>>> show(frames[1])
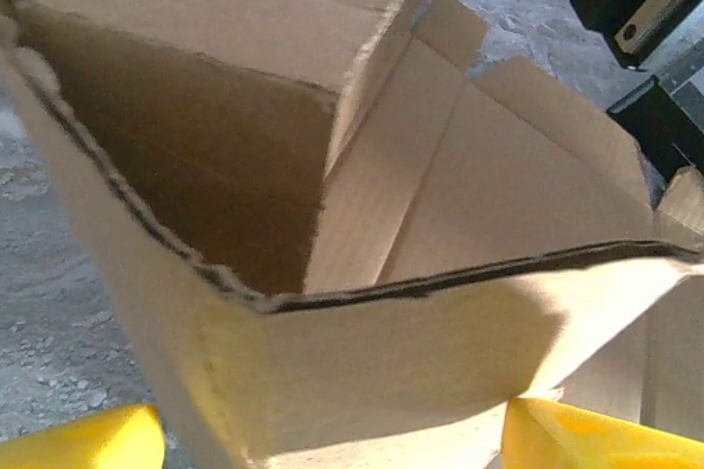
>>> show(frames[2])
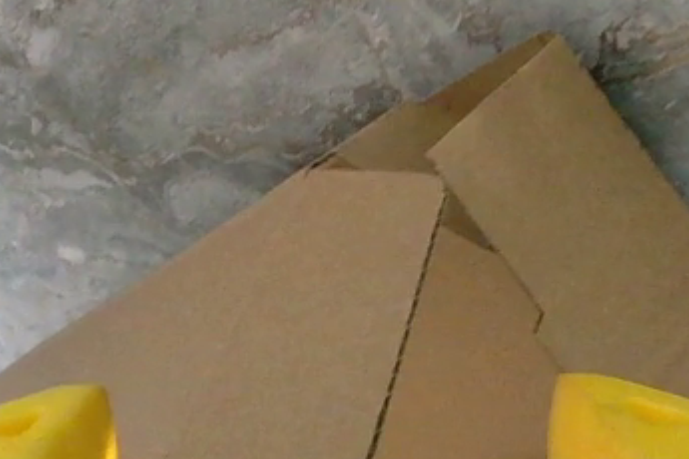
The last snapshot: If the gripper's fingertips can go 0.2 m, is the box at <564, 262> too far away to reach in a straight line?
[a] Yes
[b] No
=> [b]
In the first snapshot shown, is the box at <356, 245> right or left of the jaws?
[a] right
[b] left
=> [a]
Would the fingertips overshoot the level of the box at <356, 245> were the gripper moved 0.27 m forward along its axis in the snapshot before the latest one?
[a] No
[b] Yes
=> [b]
